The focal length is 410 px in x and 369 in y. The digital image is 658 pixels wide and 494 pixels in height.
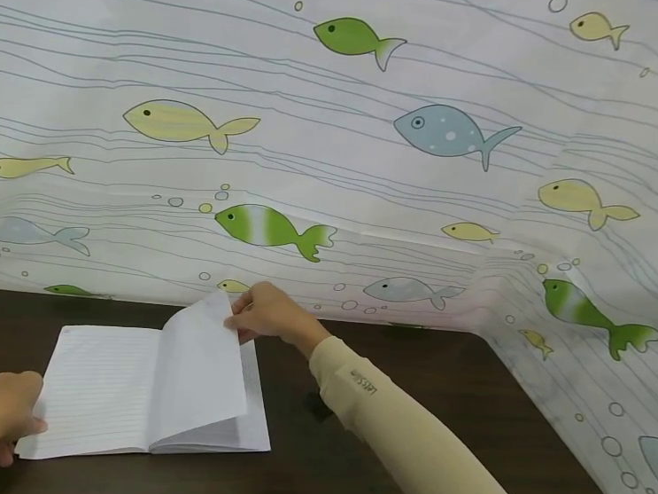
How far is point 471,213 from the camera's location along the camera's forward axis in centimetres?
61.4

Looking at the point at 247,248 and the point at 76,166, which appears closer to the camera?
the point at 76,166

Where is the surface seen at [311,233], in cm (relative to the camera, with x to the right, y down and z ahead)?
(-2.7, -2.1, 59.6)

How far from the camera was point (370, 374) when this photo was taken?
41.2 cm

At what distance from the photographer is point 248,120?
1.549ft

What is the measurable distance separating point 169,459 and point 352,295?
375mm

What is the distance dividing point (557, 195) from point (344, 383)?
472 mm

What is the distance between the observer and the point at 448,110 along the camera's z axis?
1.717ft

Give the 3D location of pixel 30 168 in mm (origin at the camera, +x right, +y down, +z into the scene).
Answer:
(-332, -97, 416)

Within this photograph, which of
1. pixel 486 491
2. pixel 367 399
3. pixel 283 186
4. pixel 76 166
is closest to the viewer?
pixel 486 491

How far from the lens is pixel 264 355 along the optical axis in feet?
2.100

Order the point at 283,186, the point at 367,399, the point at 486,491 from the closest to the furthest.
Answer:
1. the point at 486,491
2. the point at 367,399
3. the point at 283,186

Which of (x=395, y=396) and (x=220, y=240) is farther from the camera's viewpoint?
(x=220, y=240)

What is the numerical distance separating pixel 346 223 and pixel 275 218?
10.1cm

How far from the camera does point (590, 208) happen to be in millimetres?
679

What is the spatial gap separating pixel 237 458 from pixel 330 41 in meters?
0.538

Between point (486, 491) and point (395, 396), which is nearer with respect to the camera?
point (486, 491)

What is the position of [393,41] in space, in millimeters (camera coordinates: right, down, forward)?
(68, -247, 462)

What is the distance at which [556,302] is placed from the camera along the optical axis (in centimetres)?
70.5

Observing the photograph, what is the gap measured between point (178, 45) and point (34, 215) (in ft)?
1.005

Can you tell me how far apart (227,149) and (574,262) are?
0.570 meters

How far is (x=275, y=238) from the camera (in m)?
0.593

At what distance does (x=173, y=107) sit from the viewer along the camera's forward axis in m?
0.426
